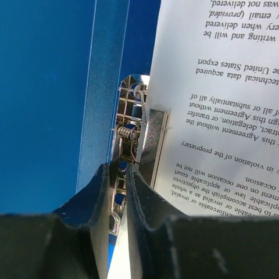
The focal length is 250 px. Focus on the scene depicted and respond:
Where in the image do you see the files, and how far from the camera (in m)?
[271,105], 0.119 m

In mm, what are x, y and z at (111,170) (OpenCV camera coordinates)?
(-17, 18, 149)

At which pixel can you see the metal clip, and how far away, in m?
(132, 131), 0.152 m

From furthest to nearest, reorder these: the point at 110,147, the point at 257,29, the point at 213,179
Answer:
the point at 110,147, the point at 213,179, the point at 257,29

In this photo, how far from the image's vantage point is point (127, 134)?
153 mm

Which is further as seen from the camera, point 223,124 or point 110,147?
point 110,147

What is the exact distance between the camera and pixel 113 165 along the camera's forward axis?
5.95 inches

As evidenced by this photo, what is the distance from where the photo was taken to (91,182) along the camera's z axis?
0.11 m

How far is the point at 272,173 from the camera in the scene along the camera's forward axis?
0.12 meters

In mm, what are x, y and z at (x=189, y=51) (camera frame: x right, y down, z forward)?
(25, -46, 132)

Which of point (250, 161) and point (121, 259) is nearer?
point (250, 161)

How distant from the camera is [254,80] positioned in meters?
0.12

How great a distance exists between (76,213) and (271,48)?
0.11 meters

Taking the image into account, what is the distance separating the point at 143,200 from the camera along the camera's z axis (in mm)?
89

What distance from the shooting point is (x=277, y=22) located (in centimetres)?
11.2

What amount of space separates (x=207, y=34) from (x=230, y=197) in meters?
0.08

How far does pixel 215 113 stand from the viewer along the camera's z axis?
131mm

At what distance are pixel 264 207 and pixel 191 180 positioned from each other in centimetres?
3.7
